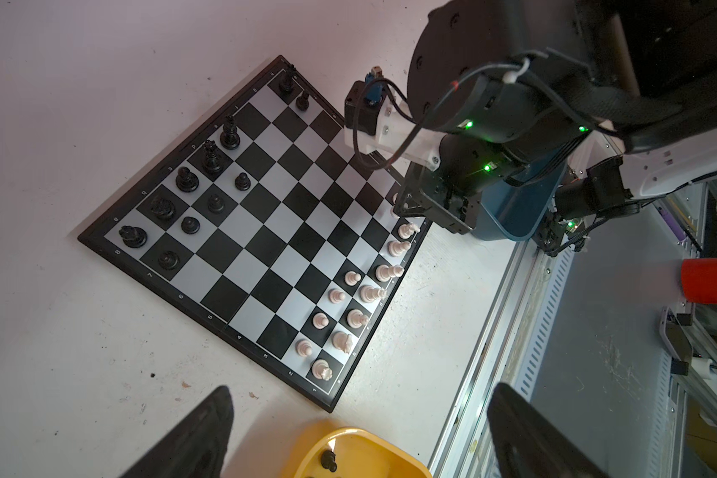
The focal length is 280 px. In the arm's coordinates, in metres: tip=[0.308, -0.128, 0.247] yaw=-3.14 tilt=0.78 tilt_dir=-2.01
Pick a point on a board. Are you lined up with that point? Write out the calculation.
Board: pixel (259, 239)
Going straight down, the gripper lands at: (272, 341)
Offset right in the picture ≈ -0.020 m
Offset up in the picture ≈ 0.098 m
Picture right, in the arm's axes = (cos(yaw), sin(yaw)) = (cos(-3.14), sin(-3.14)) = (-1.000, -0.002)
Picture up, in the arm's axes = (-sin(yaw), cos(yaw)) = (0.002, -1.000)
Move = offset right × picture right + offset up × picture up = -0.020 × (-1.000, -0.002) + 0.098 × (0.002, -1.000) = (0.020, -0.098) m
Goal = tip + move = (0.308, -0.128) + (0.020, -0.098) = (0.328, -0.226) m
Distance to move = √(0.020² + (-0.098)²) = 0.100 m
Lined up (within 0.02 m)? 0.100 ≥ 0.02, so no
